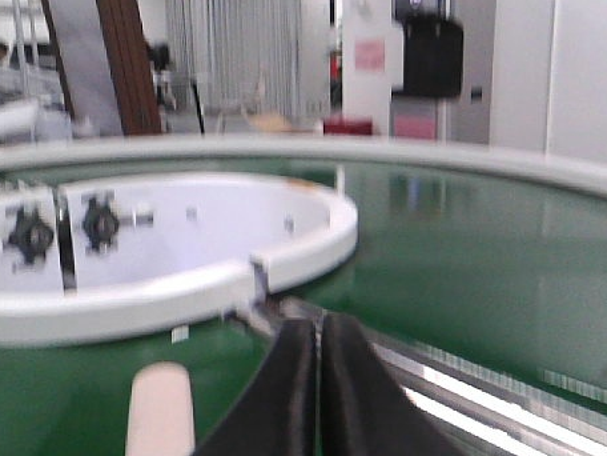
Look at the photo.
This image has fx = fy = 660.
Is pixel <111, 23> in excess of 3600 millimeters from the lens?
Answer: nope
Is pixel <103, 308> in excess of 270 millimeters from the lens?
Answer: yep
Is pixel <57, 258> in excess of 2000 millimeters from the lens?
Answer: nope
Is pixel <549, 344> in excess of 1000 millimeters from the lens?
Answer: nope
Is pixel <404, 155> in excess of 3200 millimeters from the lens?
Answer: nope
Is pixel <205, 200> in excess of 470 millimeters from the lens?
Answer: yep
